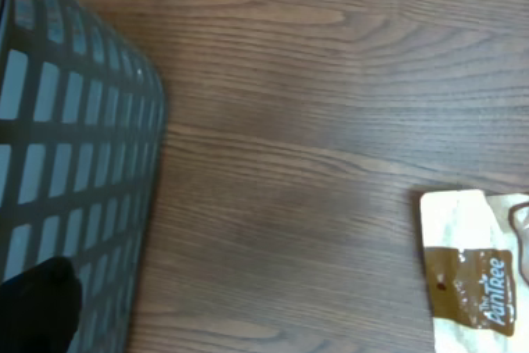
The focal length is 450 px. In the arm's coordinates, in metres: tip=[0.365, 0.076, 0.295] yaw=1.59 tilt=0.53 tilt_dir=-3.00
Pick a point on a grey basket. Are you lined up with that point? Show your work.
Grey basket: pixel (13, 100)
Spot straight below the gripper: (324, 189)
Offset right in the image ≈ -0.114 m
Offset up in the image ≈ 0.046 m
Image right, in the arm's axes = (cos(yaw), sin(yaw)) = (cos(1.59), sin(1.59)) = (-0.019, 1.000)
Image up, in the arm's axes = (-sin(yaw), cos(yaw)) = (-1.000, -0.019)
Move = offset right × image right + offset up × image up = -0.114 × (-0.019, 1.000) + 0.046 × (-1.000, -0.019) = (-0.044, -0.115) m
Goal = tip + move = (0.365, 0.076) + (-0.044, -0.115) = (0.321, -0.039) m
Distance to move = √((-0.044)² + (-0.115)²) = 0.123 m
Lined up (within 0.02 m)? 0.123 ≥ 0.02, so no
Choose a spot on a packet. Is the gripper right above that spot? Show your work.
Packet: pixel (510, 242)
Spot straight below the gripper: (324, 189)
Offset right in the image ≈ 0.141 m
Offset up in the image ≈ -0.035 m
Image right, in the arm's axes = (cos(yaw), sin(yaw)) = (cos(1.59), sin(1.59)) = (-0.019, 1.000)
Image up, in the arm's axes = (-sin(yaw), cos(yaw)) = (-1.000, -0.019)
Move = offset right × image right + offset up × image up = 0.141 × (-0.019, 1.000) + (-0.035) × (-1.000, -0.019) = (0.032, 0.142) m
Goal = tip + move = (0.365, 0.076) + (0.032, 0.142) = (0.397, 0.218) m
Distance to move = √(0.032² + 0.142²) = 0.146 m
Lined up (within 0.02 m)? 0.146 ≥ 0.02, so no
